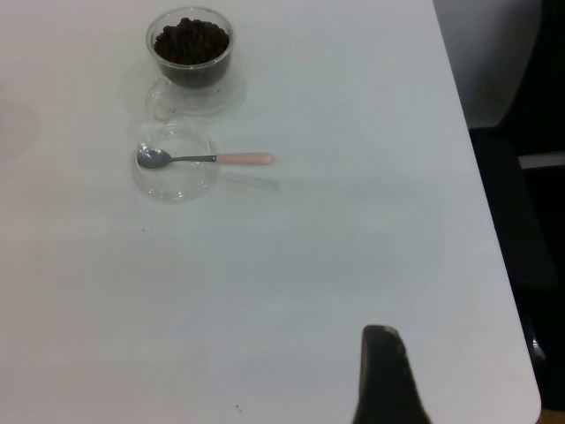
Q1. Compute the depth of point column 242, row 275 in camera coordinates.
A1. About 0.490 metres

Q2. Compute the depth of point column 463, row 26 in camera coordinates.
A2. About 0.968 metres

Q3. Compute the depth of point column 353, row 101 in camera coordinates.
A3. About 0.592 metres

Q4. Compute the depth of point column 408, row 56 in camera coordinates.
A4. About 0.627 metres

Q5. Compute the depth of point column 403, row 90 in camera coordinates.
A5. About 0.602 metres

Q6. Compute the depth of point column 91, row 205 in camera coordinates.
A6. About 0.513 metres

